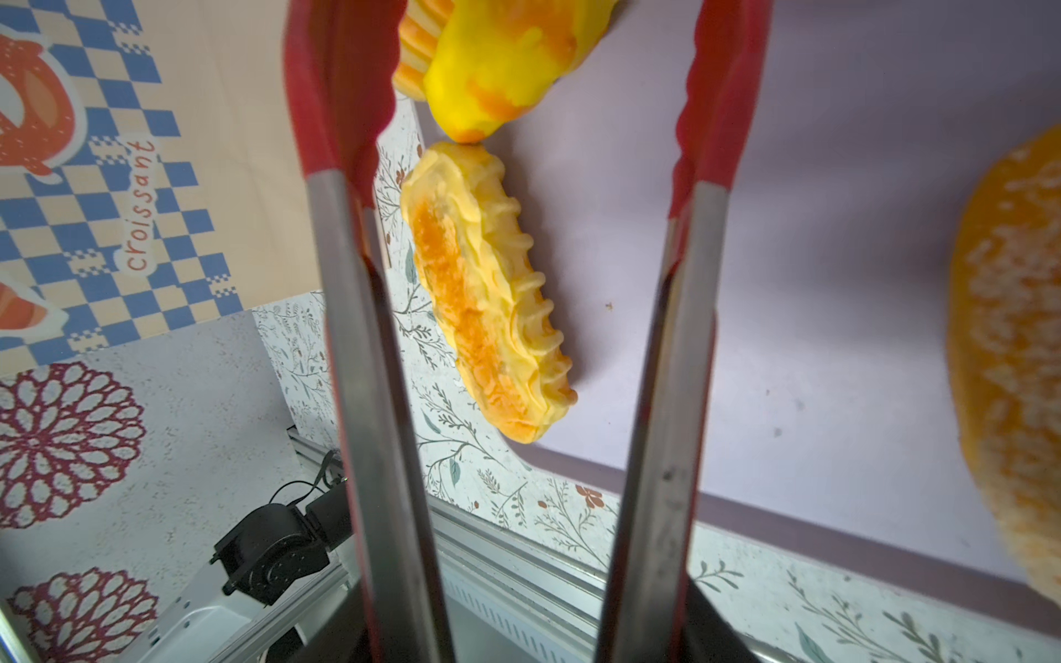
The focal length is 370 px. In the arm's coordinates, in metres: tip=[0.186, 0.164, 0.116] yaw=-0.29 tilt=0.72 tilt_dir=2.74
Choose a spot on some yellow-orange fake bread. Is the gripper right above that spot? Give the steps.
Yellow-orange fake bread: at (481, 282)
Spot straight below the gripper: (675, 370)
Gap right in the picture ≈ -0.078 m
Gap up in the picture ≈ 0.033 m
Picture right, in the arm's axes = (cos(yaw), sin(yaw)) = (cos(-0.29), sin(-0.29)) = (0.958, -0.286)
Picture up, in the arm's axes = (-sin(yaw), cos(yaw)) = (0.286, 0.958)
Move = gap right · picture right + gap up · picture up = -0.078 · (0.958, -0.286) + 0.033 · (0.286, 0.958) = (-0.065, 0.054) m
Goal = tip + move = (0.186, 0.164) + (-0.065, 0.054) = (0.121, 0.218) m
Length of the move = √((-0.065)² + 0.054²) = 0.085 m
Lined up (within 0.02 m)? 0.085 ≥ 0.02, so no
